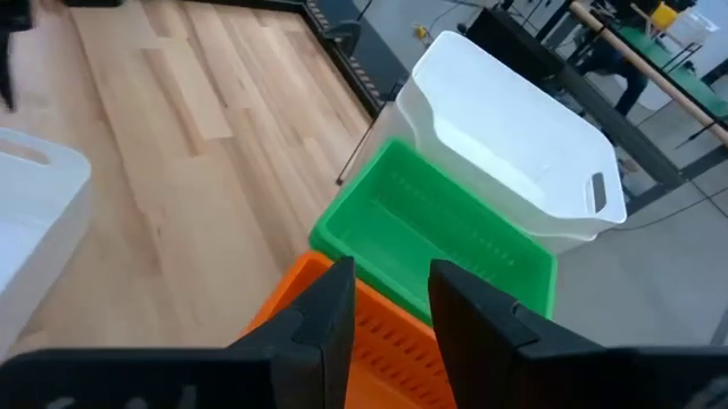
Query: Would a person carrying the orange basket at (398, 378) over to the white basket at (43, 188) have to move it toward the right or the left side of the photo?
A. right
B. left
Result: B
Query: From the camera's view, does the green basket at (403, 219) sit left or right of the gripper?
A. left
B. right
Result: B
Query: Please state whether the orange basket at (398, 378) is down or up from the white basket at (43, 188) in the image frame.
A. down
B. up
Result: A
Query: The white basket at (43, 188) stays put; to reach it, must the orange basket at (398, 378) move farther from the camera or closer to it?
A. farther
B. closer
Result: A
Query: relative to the green basket at (403, 219), is the orange basket at (398, 378) down or up in the photo
A. up
B. down
Result: B
